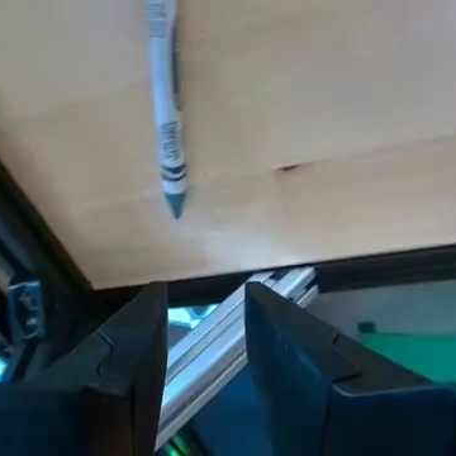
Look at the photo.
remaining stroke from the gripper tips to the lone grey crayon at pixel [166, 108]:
4.2 centimetres
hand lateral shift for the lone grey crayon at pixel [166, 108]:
Left by 1.2 centimetres
